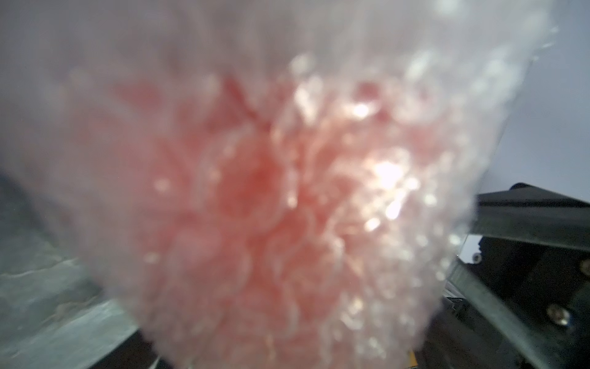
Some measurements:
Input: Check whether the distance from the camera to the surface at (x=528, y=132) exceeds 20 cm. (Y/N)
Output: Y
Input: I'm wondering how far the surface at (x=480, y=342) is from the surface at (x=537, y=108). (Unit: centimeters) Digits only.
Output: 49.5
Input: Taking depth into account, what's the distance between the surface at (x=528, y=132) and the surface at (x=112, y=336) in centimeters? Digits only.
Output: 58.7
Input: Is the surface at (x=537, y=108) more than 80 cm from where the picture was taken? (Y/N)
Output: N
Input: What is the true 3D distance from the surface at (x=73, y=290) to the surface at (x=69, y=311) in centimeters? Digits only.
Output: 0.8
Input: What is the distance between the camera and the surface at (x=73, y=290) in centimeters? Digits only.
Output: 8.0
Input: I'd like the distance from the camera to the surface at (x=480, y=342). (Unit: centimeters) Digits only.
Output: 6.1
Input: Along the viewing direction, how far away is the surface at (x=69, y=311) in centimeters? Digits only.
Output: 8.0
